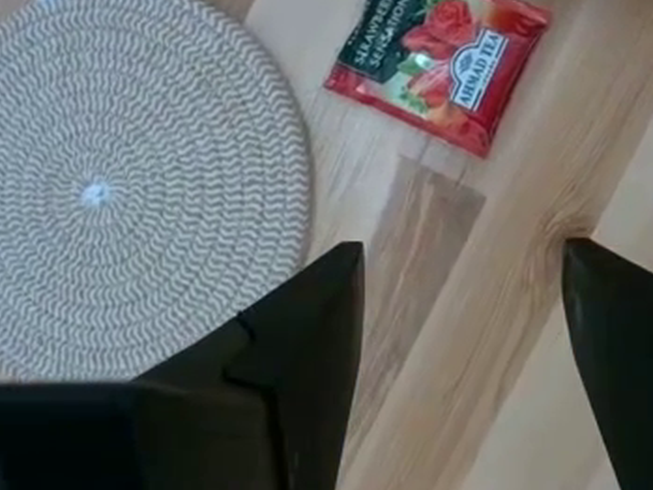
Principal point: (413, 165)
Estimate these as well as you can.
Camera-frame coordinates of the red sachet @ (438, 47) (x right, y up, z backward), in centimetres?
[1.1, 4.8, -25.0]

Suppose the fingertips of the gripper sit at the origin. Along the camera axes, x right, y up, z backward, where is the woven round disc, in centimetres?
[-14.4, 2.1, -16.3]

